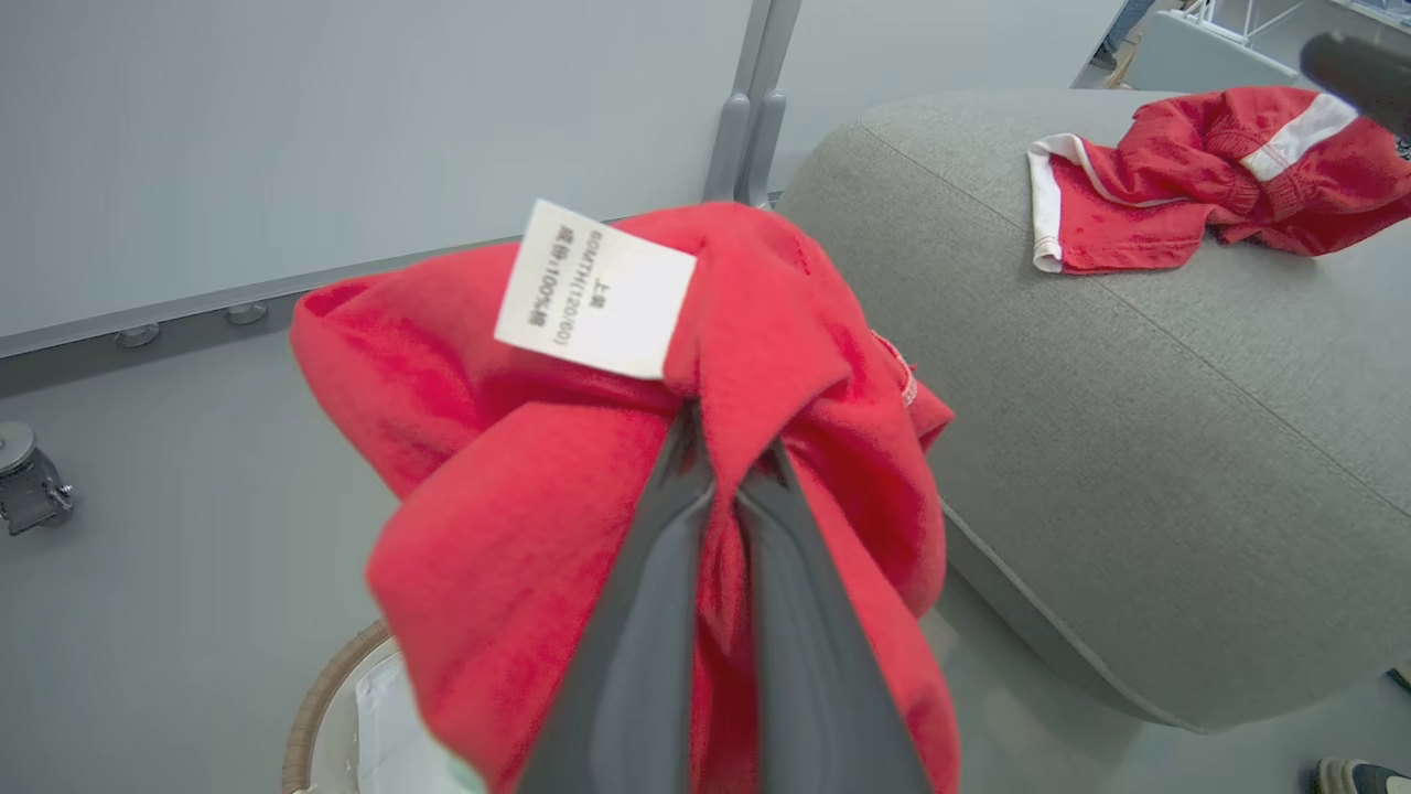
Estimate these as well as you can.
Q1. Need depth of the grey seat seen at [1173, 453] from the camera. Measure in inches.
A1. About 12.9 inches

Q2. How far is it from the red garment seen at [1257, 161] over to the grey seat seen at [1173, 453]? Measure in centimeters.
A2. About 20.3 centimeters

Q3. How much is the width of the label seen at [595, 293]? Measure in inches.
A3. About 1.2 inches

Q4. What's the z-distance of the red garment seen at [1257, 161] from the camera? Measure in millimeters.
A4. About 336 millimeters

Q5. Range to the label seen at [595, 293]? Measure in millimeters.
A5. About 99 millimeters

